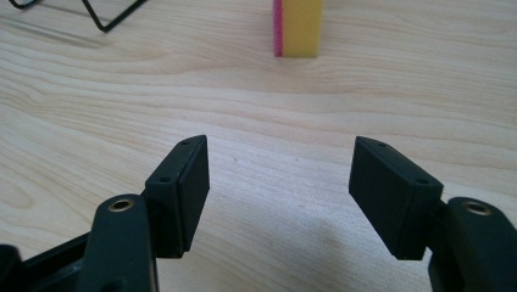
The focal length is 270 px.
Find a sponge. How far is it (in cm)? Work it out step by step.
Location: (298, 28)
Edge pixels: (273, 29), (320, 29)
Apparent size = 320 - 273 = 47 px
Real size ~ 3.0 cm
Distance from the camera = focal length * real size / apparent size = 270 * 3.0 / 47 = 17.2 cm
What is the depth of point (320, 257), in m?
0.117
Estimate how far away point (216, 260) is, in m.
0.118
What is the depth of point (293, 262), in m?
0.116
